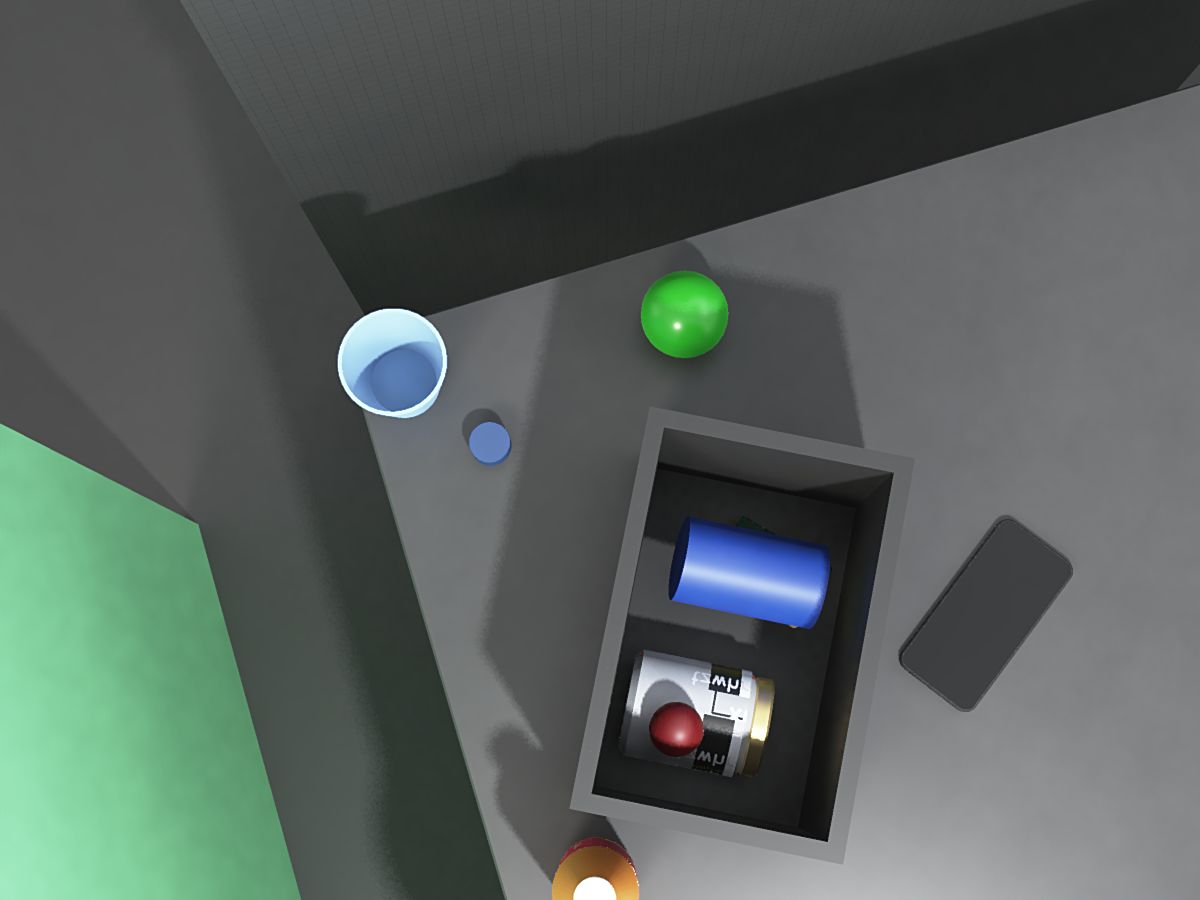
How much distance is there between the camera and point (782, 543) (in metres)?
1.47

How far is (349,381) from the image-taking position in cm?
153.8

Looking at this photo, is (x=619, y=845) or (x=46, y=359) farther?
(x=46, y=359)

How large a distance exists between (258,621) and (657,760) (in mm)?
953

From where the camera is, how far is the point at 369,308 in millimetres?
2170

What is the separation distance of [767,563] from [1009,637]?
0.25 m

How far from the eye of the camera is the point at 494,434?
158.6cm

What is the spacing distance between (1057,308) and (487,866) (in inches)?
41.90

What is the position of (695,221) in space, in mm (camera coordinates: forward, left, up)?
(2231, -114, 273)

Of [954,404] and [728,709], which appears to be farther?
[954,404]

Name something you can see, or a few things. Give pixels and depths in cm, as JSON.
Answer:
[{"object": "mug", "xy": [749, 572], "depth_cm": 145.2}, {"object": "ball", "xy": [684, 314], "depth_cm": 154.7}]

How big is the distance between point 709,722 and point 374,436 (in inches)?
15.11

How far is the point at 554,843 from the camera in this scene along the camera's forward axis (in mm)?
1555

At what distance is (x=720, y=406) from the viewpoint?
5.281ft

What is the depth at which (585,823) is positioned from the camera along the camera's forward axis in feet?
5.11

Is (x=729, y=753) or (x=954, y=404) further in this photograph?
(x=954, y=404)

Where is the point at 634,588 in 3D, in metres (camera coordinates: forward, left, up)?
(1.584, -0.029, -0.118)

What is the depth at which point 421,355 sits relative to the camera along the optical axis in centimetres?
161.4
